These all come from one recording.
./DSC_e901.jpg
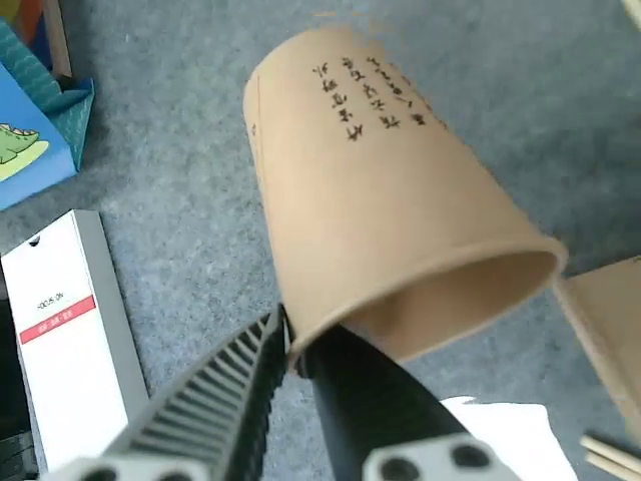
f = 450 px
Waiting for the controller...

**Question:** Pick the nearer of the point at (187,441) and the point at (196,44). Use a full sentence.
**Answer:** When the point at (187,441) and the point at (196,44) are compared by distance to the camera, the closer is the point at (187,441).

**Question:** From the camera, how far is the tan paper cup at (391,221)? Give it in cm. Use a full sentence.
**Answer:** The tan paper cup at (391,221) lies at roughly 9.6 centimetres from the camera.

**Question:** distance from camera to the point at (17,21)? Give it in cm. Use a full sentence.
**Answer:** The camera is separated from the point at (17,21) by 36.8 centimetres.

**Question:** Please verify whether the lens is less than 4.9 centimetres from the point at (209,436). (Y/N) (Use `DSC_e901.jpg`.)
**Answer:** N

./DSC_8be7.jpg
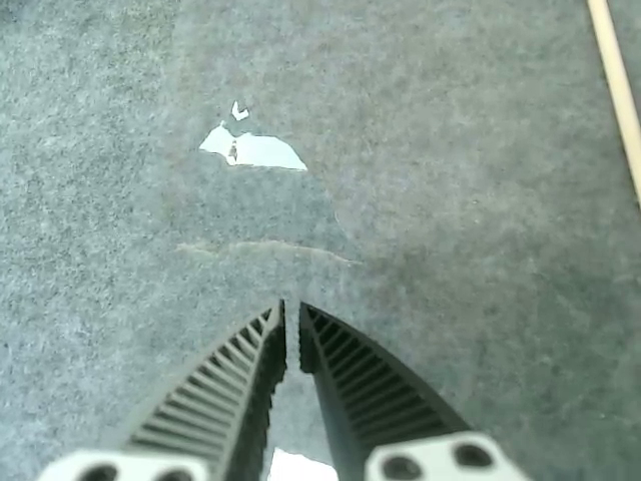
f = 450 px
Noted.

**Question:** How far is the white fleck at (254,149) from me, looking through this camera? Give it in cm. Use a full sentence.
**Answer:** Relative to the camera, the white fleck at (254,149) sits at a depth of 20.1 centimetres.

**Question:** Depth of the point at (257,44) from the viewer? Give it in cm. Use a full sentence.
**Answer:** The point at (257,44) lies at roughly 21.5 centimetres from the camera.

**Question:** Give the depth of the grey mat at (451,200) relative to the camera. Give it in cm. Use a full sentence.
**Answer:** Seen from the camera, the grey mat at (451,200) lies at a depth of 17.1 centimetres.

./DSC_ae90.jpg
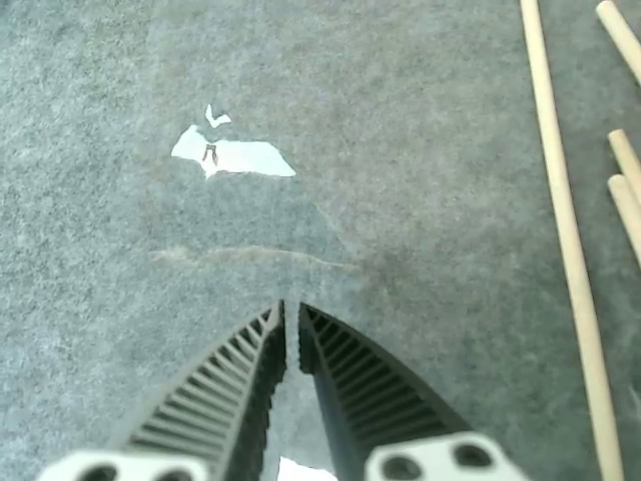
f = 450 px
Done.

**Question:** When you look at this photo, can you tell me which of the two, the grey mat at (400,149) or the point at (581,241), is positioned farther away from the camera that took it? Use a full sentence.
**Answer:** For the grey mat at (400,149) versus the point at (581,241), the deeper object is the grey mat at (400,149).

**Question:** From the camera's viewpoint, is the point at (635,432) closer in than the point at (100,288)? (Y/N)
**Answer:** Y

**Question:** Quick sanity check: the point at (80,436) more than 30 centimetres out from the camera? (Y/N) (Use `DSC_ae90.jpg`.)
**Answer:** N

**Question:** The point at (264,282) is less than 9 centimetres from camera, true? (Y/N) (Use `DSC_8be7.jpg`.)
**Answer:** N

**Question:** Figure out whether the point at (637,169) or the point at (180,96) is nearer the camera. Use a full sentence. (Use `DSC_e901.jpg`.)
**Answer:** In the depth comparison of the point at (180,96) and the point at (637,169), the closer one is the point at (637,169).

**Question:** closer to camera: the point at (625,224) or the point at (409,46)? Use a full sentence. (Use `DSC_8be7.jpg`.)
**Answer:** The point at (625,224) and the point at (409,46) differ in depth, and the closer of them is the point at (625,224).

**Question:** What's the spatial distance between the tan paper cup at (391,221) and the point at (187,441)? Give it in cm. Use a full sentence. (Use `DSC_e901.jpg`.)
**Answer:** The tan paper cup at (391,221) and the point at (187,441) are 5.7 centimetres apart.

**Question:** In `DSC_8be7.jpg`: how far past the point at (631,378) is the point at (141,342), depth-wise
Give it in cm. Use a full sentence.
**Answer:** Compared with the point at (631,378), the point at (141,342) is farther from the lens by 5.0 centimetres.

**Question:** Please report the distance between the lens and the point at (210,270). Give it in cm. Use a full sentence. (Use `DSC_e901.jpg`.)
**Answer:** The camera sees the point at (210,270) at a depth of 30.2 centimetres.

